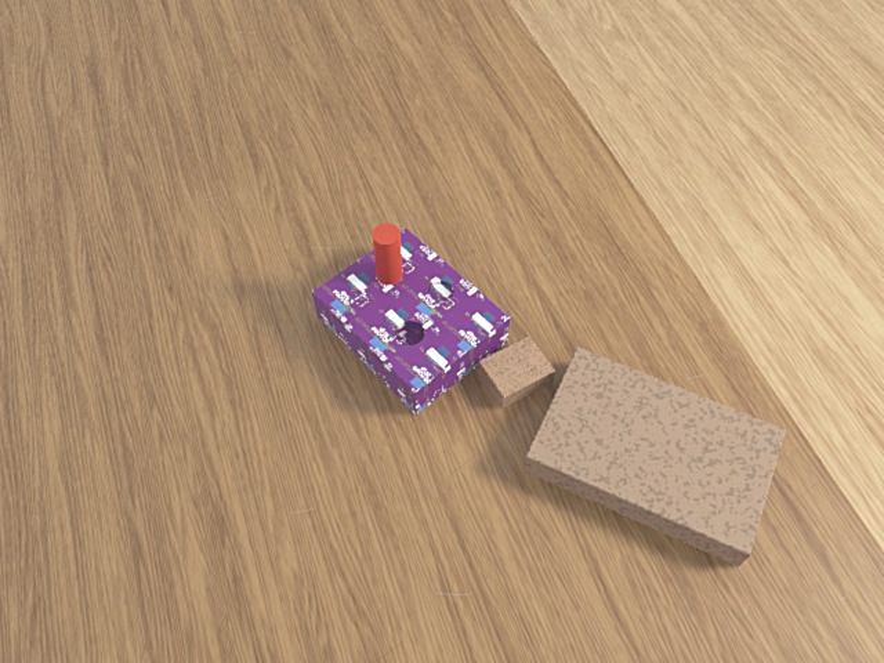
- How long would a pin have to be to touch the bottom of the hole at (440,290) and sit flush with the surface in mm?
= 4
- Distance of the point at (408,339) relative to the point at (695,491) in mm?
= 252
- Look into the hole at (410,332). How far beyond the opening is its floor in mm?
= 13
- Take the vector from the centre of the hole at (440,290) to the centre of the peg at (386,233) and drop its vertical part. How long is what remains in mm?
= 47
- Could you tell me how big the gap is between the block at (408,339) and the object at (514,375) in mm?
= 5
